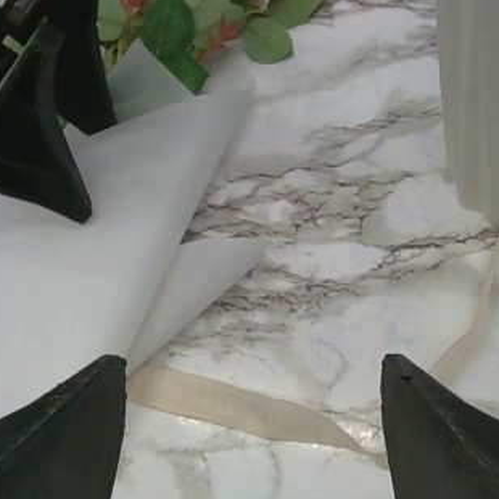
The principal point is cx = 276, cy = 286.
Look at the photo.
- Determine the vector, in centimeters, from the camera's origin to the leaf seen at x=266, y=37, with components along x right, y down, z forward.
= (-0.7, -18.5, 46.9)
